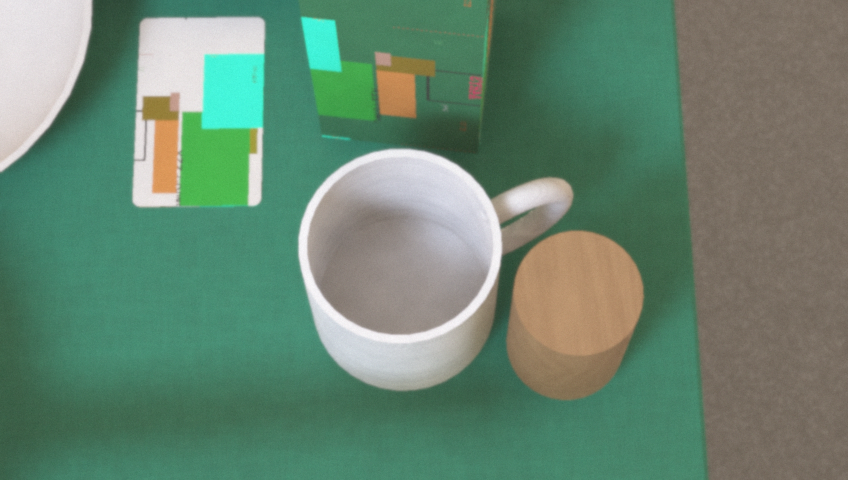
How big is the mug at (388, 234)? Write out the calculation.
True size ≈ 7.9 cm
Edge pixels: (317, 190), (495, 301)
Apparent size = √((495 - 317)² + (301 - 190)²) = 210 px
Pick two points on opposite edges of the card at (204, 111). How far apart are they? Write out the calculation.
True size ≈ 5.4 cm
Edge pixels: (137, 110), (262, 113)
Apparent size = √((262 - 137)² + (113 - 110)²) = 125 px
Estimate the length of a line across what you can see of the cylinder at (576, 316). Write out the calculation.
True size ≈ 4.6 cm
Edge pixels: (513, 295), (631, 335)
Apparent size = √((631 - 513)² + (335 - 295)²) = 125 px
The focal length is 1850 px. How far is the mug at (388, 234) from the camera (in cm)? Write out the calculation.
Distance from the camera = focal length · true size / apparent size = 1850 · 7.9 / 210 = 69.6 cm
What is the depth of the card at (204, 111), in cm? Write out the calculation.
Distance from the camera = focal length · true size / apparent size = 1850 · 5.4 / 125 = 79.9 cm
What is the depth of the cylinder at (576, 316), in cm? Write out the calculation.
Distance from the camera = focal length · true size / apparent size = 1850 · 4.6 / 125 = 68.1 cm
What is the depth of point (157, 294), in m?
0.768
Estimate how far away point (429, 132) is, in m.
0.766
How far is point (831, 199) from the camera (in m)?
1.676
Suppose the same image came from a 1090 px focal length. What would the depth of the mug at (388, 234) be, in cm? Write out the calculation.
Distance from the camera = focal length · true size / apparent size = 1090 · 7.9 / 210 = 41.0 cm
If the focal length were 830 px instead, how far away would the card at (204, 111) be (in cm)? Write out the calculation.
Distance from the camera = focal length · true size / apparent size = 830 · 5.4 / 125 = 35.9 cm
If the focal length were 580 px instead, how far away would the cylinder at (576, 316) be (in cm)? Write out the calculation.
Distance from the camera = focal length · true size / apparent size = 580 · 4.6 / 125 = 21.3 cm
